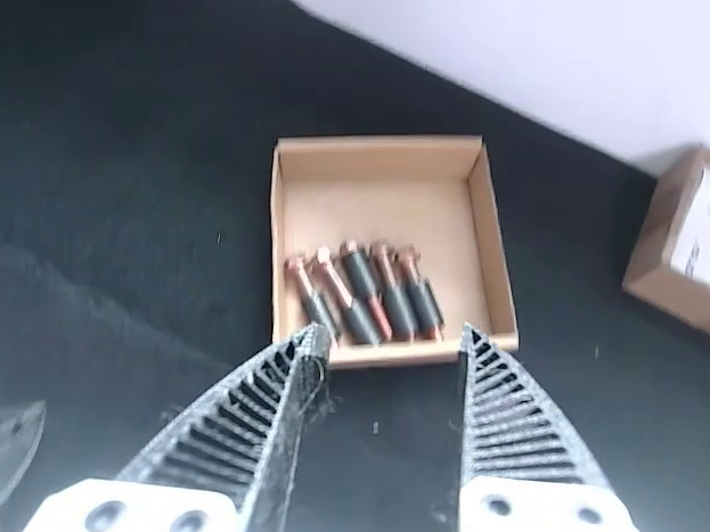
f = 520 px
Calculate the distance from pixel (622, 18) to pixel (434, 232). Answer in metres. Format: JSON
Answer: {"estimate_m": 0.19}
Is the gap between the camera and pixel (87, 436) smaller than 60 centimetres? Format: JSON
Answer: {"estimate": true}
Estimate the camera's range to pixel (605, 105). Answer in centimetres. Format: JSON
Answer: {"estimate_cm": 42}
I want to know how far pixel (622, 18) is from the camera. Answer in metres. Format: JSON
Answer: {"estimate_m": 0.36}
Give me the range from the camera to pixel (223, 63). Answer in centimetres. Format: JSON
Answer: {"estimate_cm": 46}
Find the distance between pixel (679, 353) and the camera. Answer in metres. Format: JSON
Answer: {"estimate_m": 0.39}
